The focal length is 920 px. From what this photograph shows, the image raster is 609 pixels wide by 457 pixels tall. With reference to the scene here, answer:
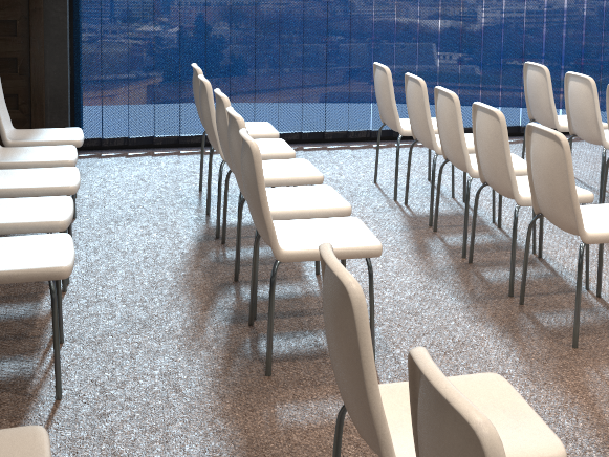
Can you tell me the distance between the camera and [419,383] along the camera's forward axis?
1.76 meters

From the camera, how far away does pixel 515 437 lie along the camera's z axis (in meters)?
2.26

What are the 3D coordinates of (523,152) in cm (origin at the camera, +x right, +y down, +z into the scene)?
(164, -56, 680)

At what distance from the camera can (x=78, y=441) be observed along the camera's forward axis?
3.23m

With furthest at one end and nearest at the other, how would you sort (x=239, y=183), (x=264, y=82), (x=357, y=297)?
(x=264, y=82) > (x=239, y=183) > (x=357, y=297)

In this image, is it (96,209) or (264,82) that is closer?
(96,209)

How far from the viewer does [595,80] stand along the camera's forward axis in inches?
329

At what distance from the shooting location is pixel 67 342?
3999mm

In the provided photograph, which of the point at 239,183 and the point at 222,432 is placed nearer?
the point at 222,432

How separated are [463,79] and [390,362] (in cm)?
478

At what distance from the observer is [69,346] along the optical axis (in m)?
3.96

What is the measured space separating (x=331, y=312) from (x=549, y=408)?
5.11ft

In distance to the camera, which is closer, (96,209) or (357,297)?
(357,297)

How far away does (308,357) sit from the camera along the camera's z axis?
3.83 meters

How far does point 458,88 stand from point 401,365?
4814mm

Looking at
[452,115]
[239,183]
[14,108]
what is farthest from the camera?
[14,108]

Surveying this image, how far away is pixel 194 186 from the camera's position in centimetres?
655

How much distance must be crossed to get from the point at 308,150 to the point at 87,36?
6.59ft

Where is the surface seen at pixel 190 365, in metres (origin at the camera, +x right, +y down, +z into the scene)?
(-0.44, 0.52, 3.78)

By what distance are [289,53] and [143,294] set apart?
367 cm

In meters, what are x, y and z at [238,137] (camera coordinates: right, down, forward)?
(-0.29, -0.40, 4.11)

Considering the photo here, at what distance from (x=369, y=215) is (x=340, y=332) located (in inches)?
147

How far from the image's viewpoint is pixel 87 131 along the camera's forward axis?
7.54 metres
